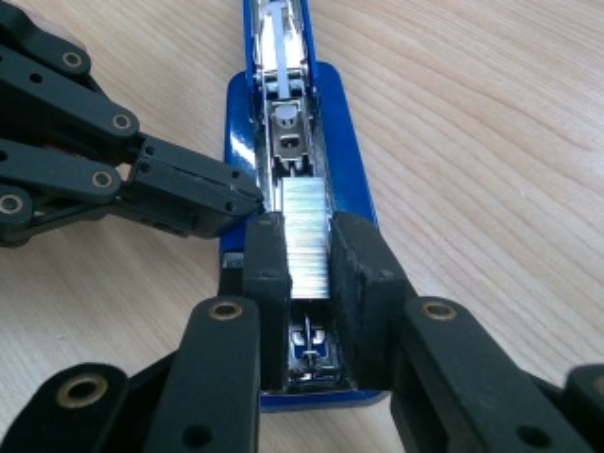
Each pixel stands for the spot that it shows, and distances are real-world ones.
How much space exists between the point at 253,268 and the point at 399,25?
0.17 meters

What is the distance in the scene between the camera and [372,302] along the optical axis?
7.3 cm

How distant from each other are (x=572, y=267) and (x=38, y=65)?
0.18 meters

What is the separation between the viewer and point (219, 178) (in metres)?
0.12

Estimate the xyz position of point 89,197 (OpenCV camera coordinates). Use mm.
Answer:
(-55, -8, 102)

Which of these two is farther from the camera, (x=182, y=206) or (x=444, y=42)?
(x=444, y=42)

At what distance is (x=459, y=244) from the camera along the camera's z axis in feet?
0.50

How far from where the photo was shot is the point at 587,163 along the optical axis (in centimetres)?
16.4

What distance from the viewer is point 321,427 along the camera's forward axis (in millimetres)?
129

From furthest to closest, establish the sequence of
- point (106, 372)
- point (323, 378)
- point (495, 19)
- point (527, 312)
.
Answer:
point (495, 19) > point (527, 312) > point (323, 378) > point (106, 372)

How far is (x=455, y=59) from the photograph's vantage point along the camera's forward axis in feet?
0.61

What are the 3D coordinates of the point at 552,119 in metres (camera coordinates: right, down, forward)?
(0.101, -0.043, 0.173)

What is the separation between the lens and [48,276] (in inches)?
5.96

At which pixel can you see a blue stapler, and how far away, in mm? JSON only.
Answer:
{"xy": [352, 178], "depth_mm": 151}

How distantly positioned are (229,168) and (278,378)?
6.2cm

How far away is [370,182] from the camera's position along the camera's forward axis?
0.16 m

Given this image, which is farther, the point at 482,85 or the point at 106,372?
the point at 482,85

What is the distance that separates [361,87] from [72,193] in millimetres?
129
